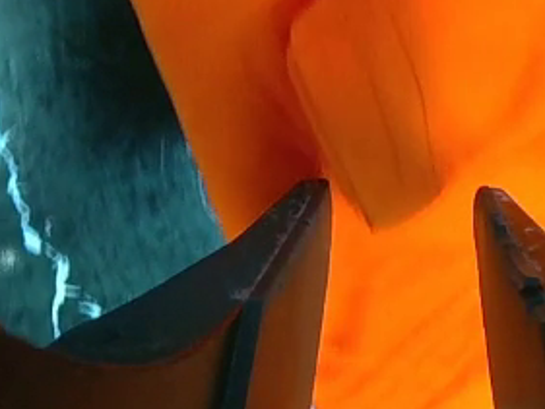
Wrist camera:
Q: How far does the point at (165,68) lie from the point of view of this shot?
A. 7.2 cm B. 14.2 cm
A: B
Q: Could you estimate how far the folded sleeve hem at pixel (363,125) is from the camera?
A. 13.8 cm B. 9.4 cm
A: A
Q: In terms of distance from the camera, by what margin does the point at (414,392) exceed the point at (161,400)?
A. 12.2 cm B. 1.6 cm C. 6.2 cm D. 3.1 cm
A: A
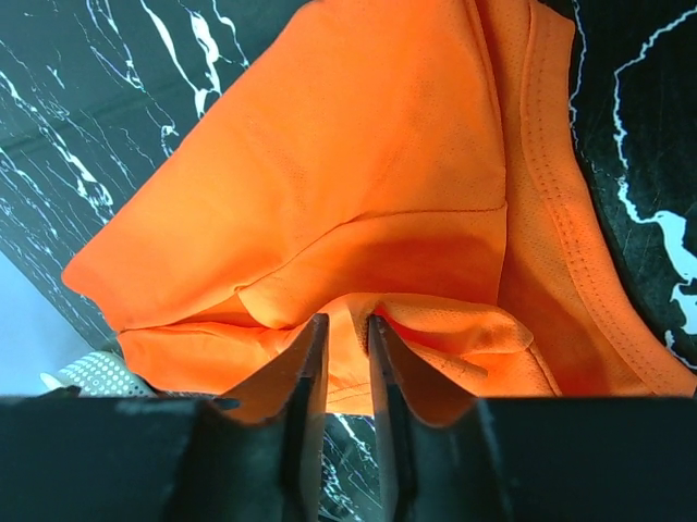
Q: How far does the orange-red t-shirt at pixel (370,164) lie from the point of view of this shot?
A. 17.8 cm B. 8.6 cm
A: A
Q: Could you estimate how far the point at (111,348) is from the camera?
A. 70.4 cm B. 44.5 cm
A: A
Q: In terms of distance from the camera, by what margin does the point at (247,113) exceed the point at (416,132)?
A. 8.0 cm B. 4.0 cm
A: B
